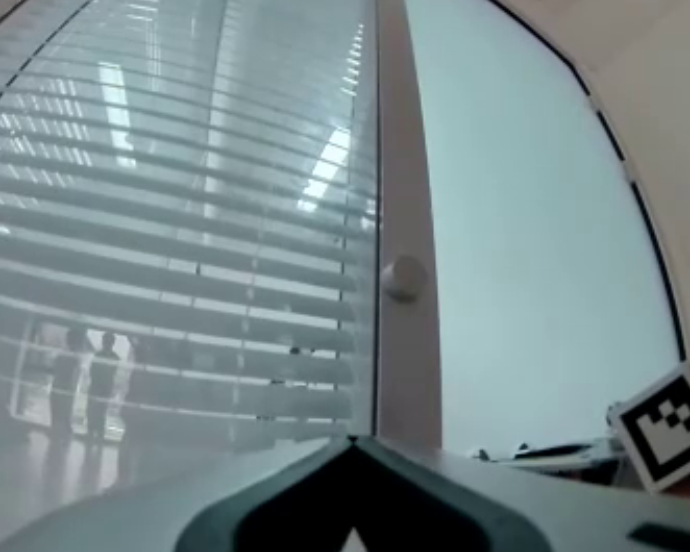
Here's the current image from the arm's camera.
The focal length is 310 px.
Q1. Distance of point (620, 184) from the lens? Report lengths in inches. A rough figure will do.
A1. 31 inches.

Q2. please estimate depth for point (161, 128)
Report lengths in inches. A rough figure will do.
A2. 9 inches.

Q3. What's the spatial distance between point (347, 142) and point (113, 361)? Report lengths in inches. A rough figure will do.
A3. 10 inches.

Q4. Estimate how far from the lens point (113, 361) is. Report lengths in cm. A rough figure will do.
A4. 16 centimeters.

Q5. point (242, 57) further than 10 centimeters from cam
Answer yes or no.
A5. Yes.

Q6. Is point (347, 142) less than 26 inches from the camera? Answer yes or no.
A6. Yes.

